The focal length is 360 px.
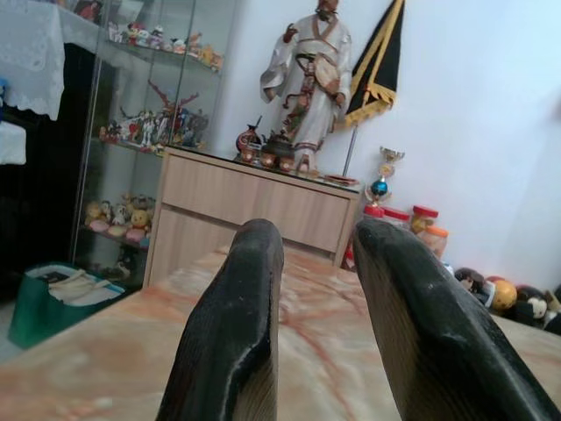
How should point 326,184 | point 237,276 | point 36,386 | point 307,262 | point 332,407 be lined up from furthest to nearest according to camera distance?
point 326,184 > point 307,262 > point 332,407 > point 36,386 > point 237,276

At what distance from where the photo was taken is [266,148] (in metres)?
1.087

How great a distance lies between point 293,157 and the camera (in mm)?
1085

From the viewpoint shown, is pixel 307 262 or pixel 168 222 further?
pixel 168 222

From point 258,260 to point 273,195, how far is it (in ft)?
3.044

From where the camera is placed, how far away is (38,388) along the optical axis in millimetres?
297

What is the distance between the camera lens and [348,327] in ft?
1.780

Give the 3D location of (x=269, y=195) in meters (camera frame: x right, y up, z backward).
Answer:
(-0.028, 0.030, -1.003)

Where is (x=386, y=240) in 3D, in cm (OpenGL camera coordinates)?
(2.4, -0.8, -8.1)

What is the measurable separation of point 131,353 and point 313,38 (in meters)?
1.240

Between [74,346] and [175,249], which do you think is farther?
[175,249]

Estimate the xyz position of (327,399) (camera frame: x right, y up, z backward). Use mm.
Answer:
(51, -204, -368)

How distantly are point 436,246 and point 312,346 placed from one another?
3.136ft

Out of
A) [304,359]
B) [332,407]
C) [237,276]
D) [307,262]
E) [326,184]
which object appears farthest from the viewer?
[326,184]

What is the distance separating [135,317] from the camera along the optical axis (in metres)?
0.434

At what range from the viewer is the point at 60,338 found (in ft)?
1.200

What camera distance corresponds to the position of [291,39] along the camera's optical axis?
1.309 metres

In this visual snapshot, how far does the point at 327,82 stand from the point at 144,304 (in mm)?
1062

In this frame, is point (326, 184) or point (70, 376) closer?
point (70, 376)

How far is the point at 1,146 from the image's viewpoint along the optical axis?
1314 mm

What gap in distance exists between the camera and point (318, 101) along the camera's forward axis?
1.303m

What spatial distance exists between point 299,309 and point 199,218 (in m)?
0.593

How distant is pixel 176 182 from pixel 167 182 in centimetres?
3.0
